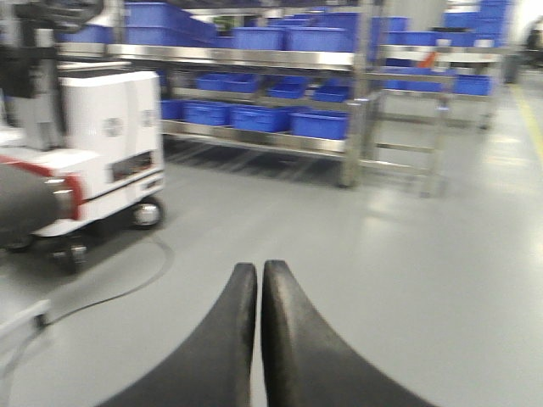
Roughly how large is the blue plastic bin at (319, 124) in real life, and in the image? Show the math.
Actual size ≈ 36.5 cm
Edges: (292, 123), (347, 126)
Apparent size = √((347 - 292)² + (126 - 123)²) = 55 px
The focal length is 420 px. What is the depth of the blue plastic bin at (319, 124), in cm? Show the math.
Distance from the camera = focal length × actual size / apparent size = 420 × 36.5 / 55 = 278.7 cm
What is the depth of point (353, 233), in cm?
228.6
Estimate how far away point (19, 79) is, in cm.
165.3
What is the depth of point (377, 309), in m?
1.67
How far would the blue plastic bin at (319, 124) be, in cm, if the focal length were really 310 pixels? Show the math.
Distance from the camera = focal length × actual size / apparent size = 310 × 36.5 / 55 = 205.7 cm
